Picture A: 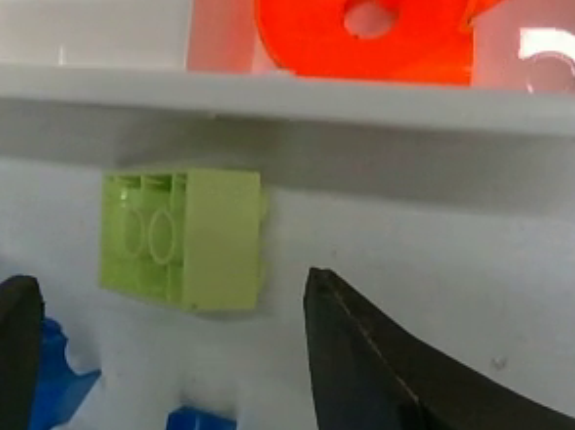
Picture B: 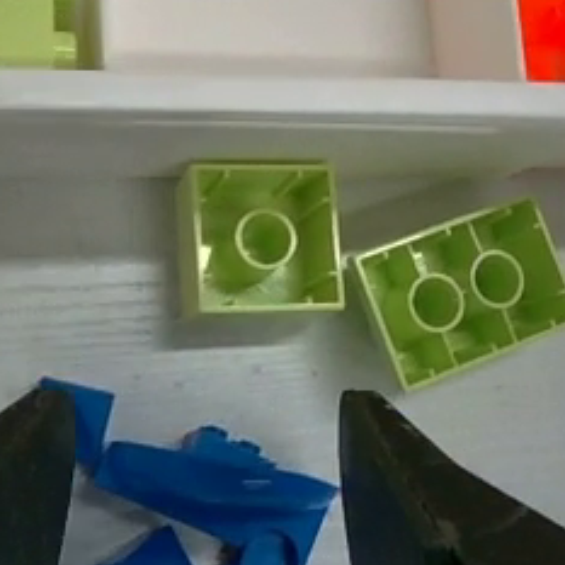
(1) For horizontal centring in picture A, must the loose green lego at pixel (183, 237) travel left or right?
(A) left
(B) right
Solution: (B)
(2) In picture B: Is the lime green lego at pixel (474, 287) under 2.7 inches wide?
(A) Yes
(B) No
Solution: (A)
